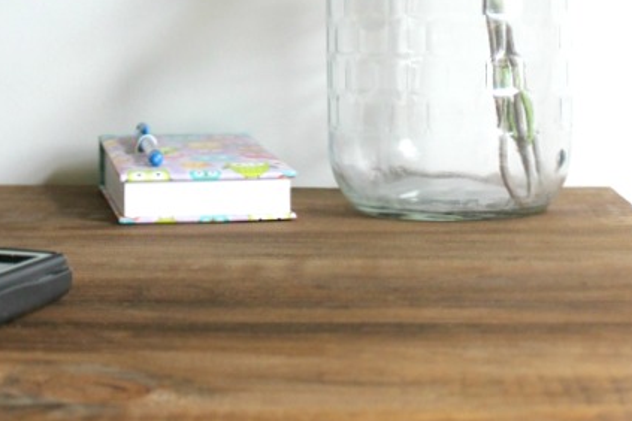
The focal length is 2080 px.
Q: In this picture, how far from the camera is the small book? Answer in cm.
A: 123 centimeters.
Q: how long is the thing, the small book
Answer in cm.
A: 11 centimeters.
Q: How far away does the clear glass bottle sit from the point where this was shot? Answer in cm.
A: 133 centimeters.
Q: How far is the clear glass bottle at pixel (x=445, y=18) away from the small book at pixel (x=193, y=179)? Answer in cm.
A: 21 centimeters.
